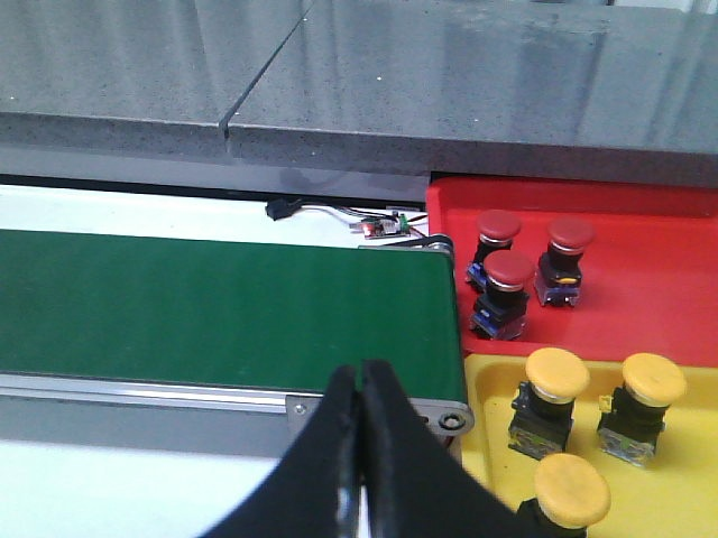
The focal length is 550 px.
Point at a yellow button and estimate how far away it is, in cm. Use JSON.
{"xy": [572, 492], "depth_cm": 28.0}
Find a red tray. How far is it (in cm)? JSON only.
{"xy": [649, 290], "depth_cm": 50.7}
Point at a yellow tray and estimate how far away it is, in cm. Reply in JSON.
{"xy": [669, 498], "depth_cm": 35.5}
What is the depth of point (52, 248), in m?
0.448
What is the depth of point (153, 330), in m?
0.375
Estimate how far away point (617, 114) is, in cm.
61.3
